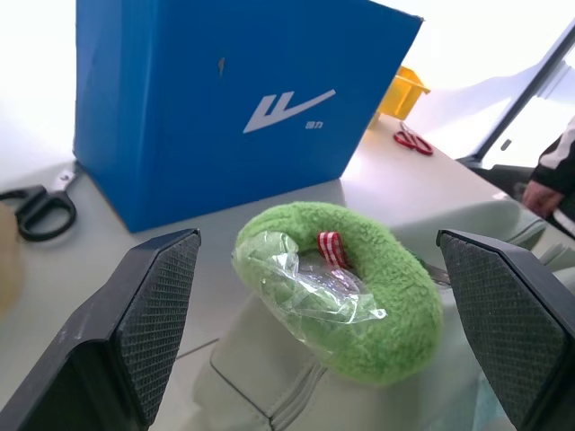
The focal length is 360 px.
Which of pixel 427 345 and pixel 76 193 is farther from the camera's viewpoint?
pixel 76 193

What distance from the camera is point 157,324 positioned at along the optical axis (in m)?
0.072

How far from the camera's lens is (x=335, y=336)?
106mm

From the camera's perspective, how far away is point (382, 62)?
1.241 feet

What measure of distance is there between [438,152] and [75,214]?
72.0 cm

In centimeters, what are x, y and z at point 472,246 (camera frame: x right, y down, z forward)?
(4.7, 0.8, 8.9)

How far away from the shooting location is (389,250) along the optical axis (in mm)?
121

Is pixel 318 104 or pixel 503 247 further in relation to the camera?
pixel 318 104

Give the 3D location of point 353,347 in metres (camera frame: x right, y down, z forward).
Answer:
(0.020, 0.039, 0.105)

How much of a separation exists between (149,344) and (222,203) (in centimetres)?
29.2

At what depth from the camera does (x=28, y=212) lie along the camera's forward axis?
11.01 inches

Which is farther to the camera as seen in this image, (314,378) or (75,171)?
(75,171)

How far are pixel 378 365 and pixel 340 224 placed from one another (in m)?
0.050

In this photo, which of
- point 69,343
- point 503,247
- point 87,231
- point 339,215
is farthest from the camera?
point 87,231

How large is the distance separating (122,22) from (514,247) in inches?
9.50

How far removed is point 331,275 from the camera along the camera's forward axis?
12.0 cm

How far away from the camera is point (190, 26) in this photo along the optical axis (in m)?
0.213

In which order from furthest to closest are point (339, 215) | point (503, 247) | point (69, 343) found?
point (339, 215), point (503, 247), point (69, 343)

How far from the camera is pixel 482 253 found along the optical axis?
0.272ft

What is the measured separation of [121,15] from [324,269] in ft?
0.667

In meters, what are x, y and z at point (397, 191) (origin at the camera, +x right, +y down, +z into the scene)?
(0.171, -0.039, 0.548)

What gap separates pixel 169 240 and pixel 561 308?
8.1 cm

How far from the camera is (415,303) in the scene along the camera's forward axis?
0.107 meters
